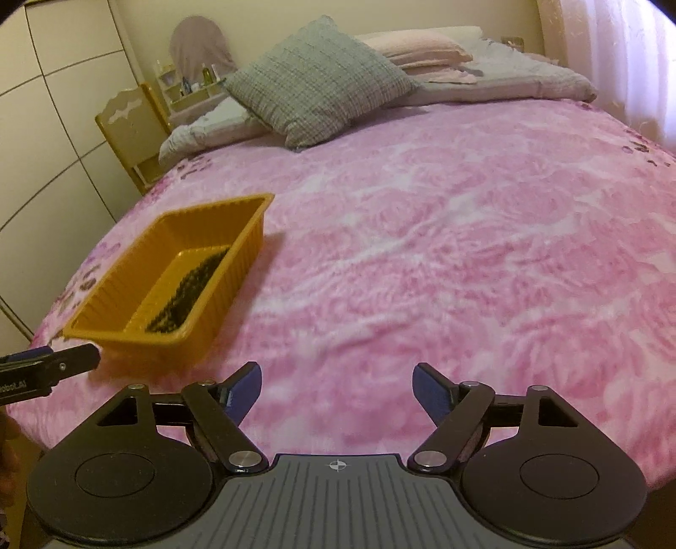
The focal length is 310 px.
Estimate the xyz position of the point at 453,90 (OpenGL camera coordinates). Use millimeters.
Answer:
(345, 599, -751)

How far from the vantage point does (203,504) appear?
0.138ft

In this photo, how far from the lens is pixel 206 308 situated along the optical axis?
272 mm

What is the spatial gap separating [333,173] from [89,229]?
1.607 metres

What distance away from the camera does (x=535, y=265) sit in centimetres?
28.1

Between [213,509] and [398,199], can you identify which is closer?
[213,509]

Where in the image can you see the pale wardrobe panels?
(50,139)

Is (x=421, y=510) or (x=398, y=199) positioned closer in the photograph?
(x=421, y=510)

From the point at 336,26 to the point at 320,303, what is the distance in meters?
0.888

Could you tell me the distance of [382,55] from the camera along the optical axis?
0.685 m

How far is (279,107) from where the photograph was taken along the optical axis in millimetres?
698

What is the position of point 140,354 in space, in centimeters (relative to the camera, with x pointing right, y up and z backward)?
(-20.6, -6.6, -28.2)

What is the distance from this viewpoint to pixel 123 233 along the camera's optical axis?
0.644 m

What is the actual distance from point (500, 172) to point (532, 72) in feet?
2.267

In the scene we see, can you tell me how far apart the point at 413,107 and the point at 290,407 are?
89.8 cm

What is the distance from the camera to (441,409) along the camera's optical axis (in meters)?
0.099

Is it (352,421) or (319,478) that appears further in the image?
(352,421)

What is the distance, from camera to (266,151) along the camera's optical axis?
78.0 centimetres
